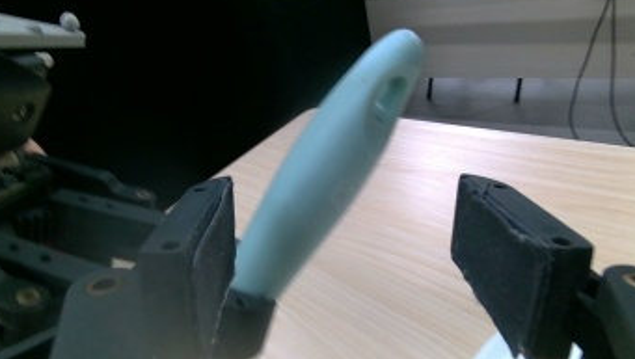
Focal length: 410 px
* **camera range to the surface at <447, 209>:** 0.41 meters
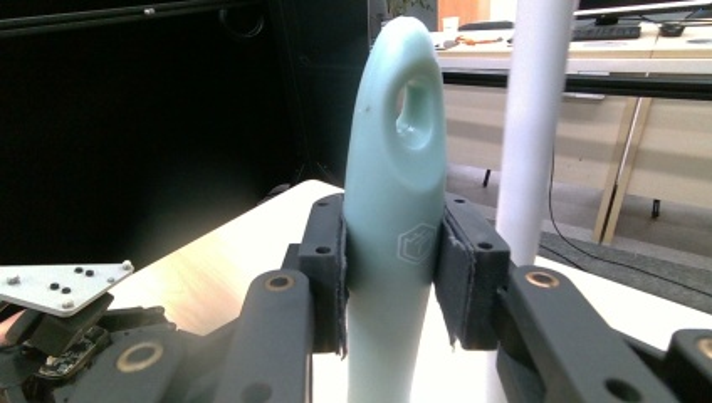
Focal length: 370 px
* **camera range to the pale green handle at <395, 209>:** 0.08 meters
